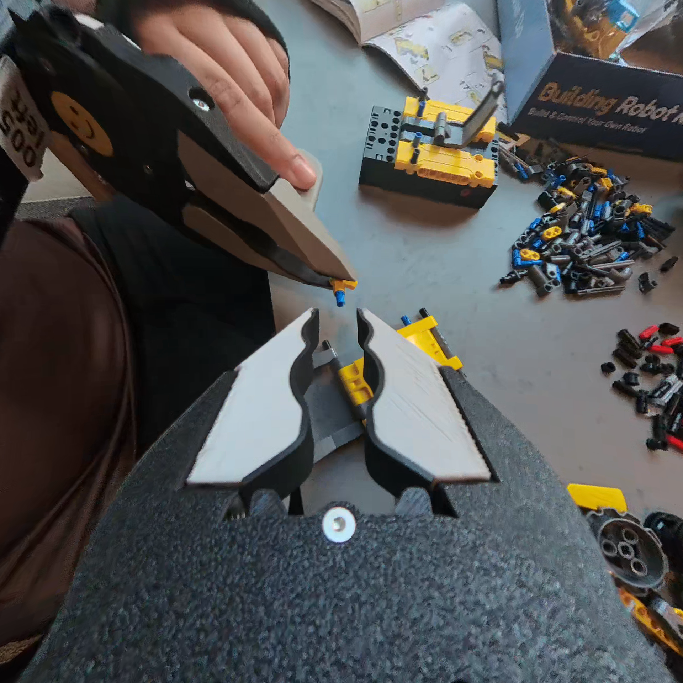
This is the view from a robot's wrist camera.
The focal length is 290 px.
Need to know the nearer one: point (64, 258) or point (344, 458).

Point (344, 458) is closer to the camera.

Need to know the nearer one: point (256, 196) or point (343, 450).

Point (256, 196) is closer to the camera.

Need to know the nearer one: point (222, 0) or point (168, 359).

Point (222, 0) is closer to the camera.

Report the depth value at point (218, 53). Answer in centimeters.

The camera is 13.5 centimeters from point (218, 53).

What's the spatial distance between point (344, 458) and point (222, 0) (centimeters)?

The distance is about 24.3 centimeters.

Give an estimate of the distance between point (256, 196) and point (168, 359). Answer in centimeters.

My estimate is 21.0 centimeters.

